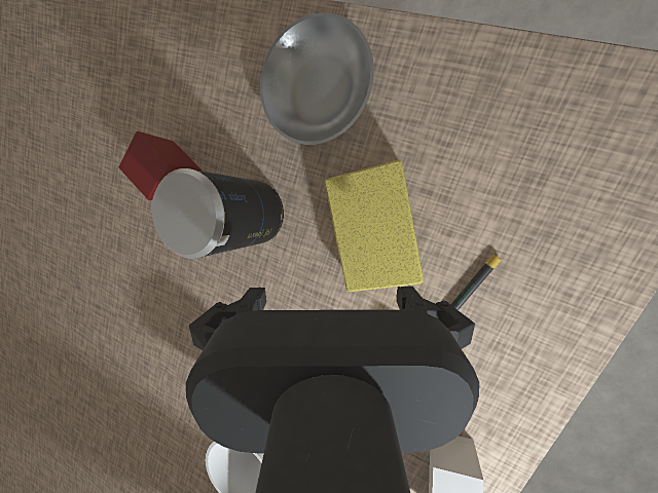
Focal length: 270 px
Tell me the distance between the camera and the sponge at (374, 228).
a) 24.2 cm
b) 111.1 cm
c) 51.9 cm
a) 24.2 cm
Estimate the camera's range to the bowl at (317, 78).
a) 6.3 cm
b) 16.7 cm
c) 10.3 cm
d) 27.2 cm
d) 27.2 cm
How far into the scene is the pen at (476, 281), counting from the camera?
a) 24.8 cm
b) 38.9 cm
a) 24.8 cm
What depth would a depth sensor at the camera report for the block at (455, 467)?
a) 37.8 cm
b) 24.8 cm
c) 16.2 cm
b) 24.8 cm
What's the distance between pixel (190, 218) and the block at (455, 467)?
a) 32.7 cm
b) 18.1 cm
c) 59.2 cm
a) 32.7 cm
Which object, the can at (214, 213) or pixel (421, 280), has more distance to the camera?
a) pixel (421, 280)
b) the can at (214, 213)
a) pixel (421, 280)
What's the range from the camera to pixel (506, 5)?
a) 51.9 cm
b) 91.4 cm
c) 29.5 cm
b) 91.4 cm
Kindly provide the distance between the sponge at (374, 228) and the pen at (476, 281).
a) 23.9 cm
b) 10.9 cm
b) 10.9 cm
